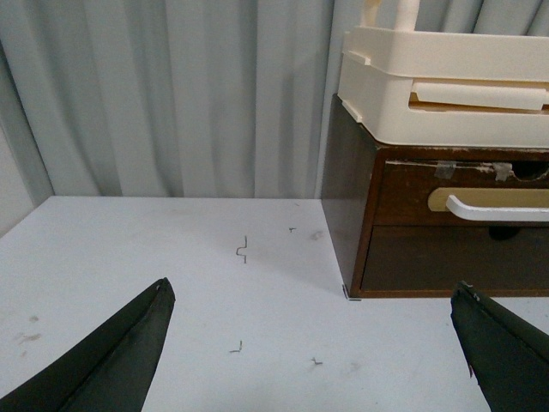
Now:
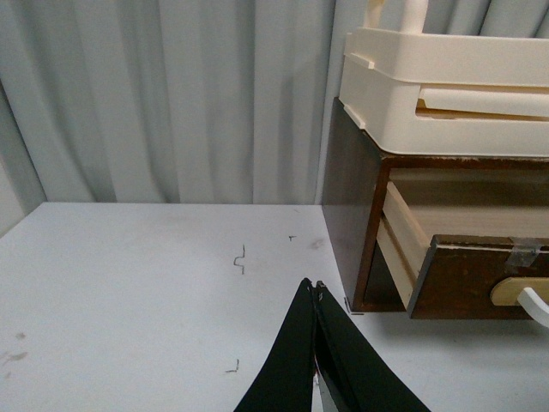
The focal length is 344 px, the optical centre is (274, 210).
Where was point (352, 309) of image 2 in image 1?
[349, 295]
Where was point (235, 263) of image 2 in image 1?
[237, 253]
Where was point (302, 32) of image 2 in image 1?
[302, 31]
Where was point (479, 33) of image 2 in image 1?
[472, 30]
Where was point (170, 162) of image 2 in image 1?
[174, 157]
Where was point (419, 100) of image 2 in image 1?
[412, 94]
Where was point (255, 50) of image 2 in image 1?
[257, 48]
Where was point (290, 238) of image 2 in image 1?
[290, 230]
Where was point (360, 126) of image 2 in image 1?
[357, 120]
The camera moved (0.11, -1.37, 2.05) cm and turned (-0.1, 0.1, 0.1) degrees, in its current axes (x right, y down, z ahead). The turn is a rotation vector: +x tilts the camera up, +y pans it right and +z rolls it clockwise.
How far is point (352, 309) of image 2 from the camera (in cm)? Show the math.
Same point in image 1: (349, 295)
Lens distortion: small
With the camera's turn undone = (349, 295) rotated by (0.1, -0.1, -0.1) degrees = (348, 294)
Shift in y = 294 - 309 = -15 px
Pixels from centre = 294 - 210 = 84 px
Depth = (focal length * move down - pixels from centre * move ahead) / shift = (344 * (-1.37) - 84 * 2.05) / (-15) = (-471.28 - 172.2) / (-15) = -643.48 / (-15) = 42.9 cm
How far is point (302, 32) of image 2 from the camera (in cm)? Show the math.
Same point in image 1: (302, 31)
Lens distortion: small
With the camera's turn undone = (302, 31) rotated by (0.1, -0.1, -0.1) degrees = (301, 30)
Shift in y = 30 - 32 = -2 px, too small to triangulate
Depth by eye ≈ 52.0 cm
